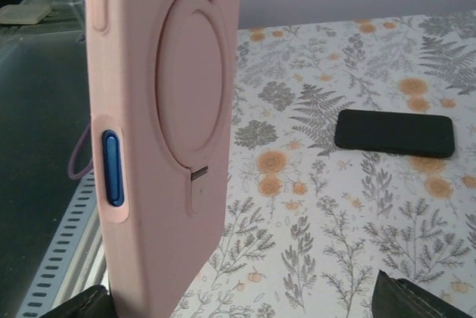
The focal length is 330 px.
Left or right of the gripper: the pale pink soft phone case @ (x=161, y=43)? left
how far forward must the claw go to be level with the pale pink soft phone case
Measure in centimeters. A rough figure will do. Say it as you would aloud. two centimetres
in gripper frame, up/down to the pale pink soft phone case? Measure in centimeters. A rough figure will do. Say it as you would aloud. seven centimetres up
